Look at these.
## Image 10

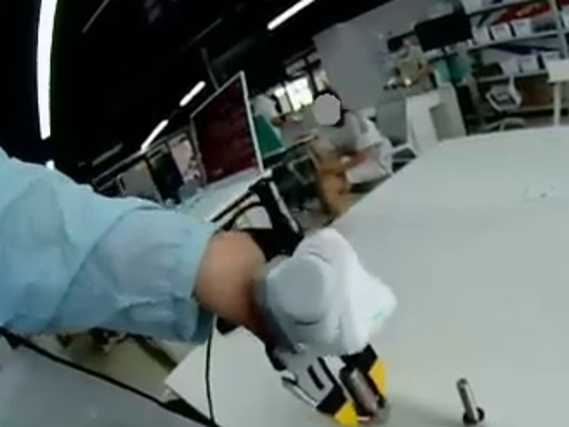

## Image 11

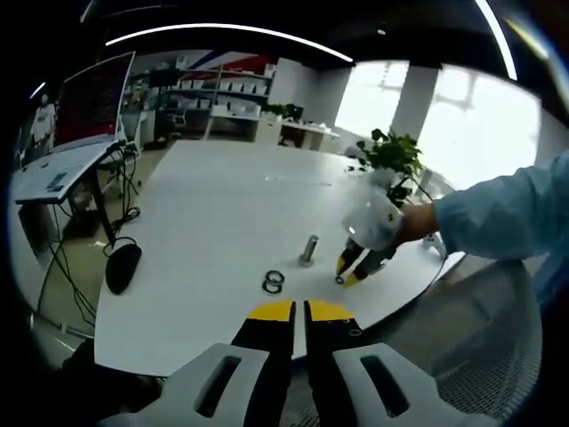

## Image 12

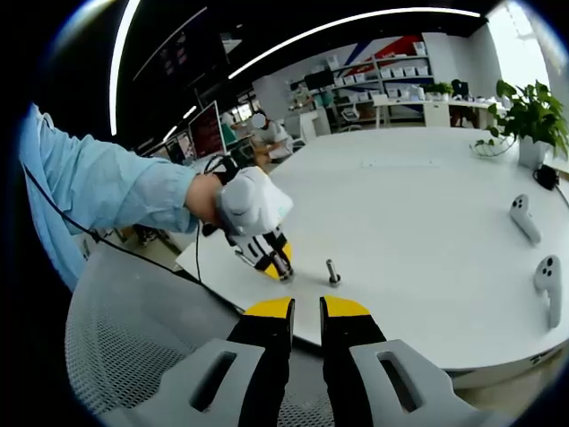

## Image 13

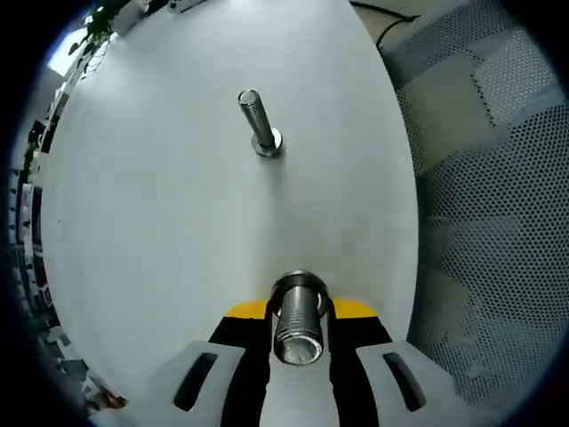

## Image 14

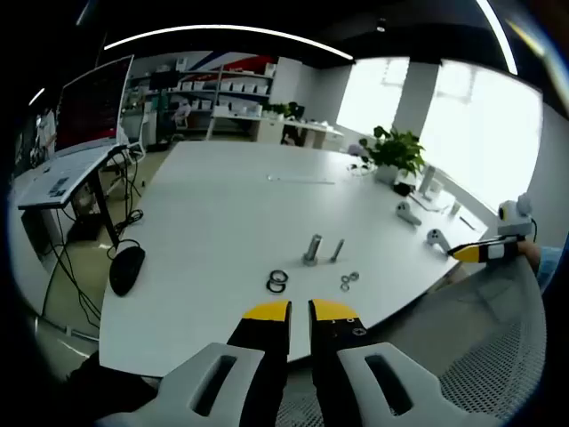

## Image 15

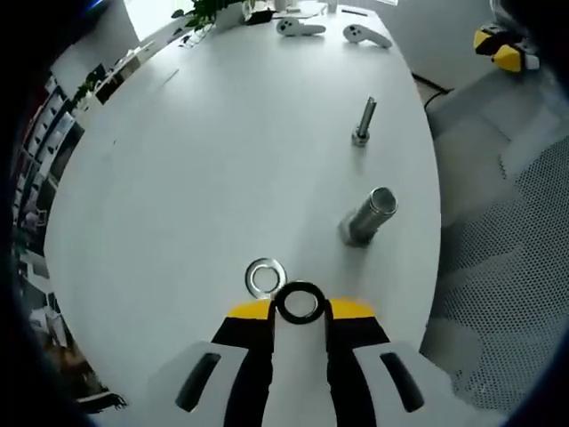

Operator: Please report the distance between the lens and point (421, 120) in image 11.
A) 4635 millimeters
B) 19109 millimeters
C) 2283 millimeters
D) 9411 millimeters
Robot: C
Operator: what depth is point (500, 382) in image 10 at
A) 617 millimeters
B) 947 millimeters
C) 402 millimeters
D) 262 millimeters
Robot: D
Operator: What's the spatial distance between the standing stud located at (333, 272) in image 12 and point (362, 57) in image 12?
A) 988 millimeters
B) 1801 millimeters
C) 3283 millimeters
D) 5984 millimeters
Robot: D
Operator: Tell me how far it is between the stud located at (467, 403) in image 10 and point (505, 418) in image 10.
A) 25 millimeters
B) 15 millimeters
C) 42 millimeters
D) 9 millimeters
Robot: C
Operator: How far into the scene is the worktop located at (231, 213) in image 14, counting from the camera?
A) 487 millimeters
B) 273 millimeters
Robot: A
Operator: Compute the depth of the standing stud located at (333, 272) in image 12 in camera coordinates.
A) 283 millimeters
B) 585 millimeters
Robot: A
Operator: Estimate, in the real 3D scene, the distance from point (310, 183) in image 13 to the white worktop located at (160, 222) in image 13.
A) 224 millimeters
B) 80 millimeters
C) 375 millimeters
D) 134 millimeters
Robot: D
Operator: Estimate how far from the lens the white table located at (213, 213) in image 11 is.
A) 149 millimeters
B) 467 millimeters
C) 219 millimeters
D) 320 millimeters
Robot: B
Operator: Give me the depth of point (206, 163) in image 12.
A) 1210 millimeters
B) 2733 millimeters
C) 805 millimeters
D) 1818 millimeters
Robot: C
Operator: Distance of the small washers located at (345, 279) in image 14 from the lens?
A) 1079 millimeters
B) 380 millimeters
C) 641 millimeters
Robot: B
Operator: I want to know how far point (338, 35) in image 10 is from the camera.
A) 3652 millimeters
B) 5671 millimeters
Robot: B
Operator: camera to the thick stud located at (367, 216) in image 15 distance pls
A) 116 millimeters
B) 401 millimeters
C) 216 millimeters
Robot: A
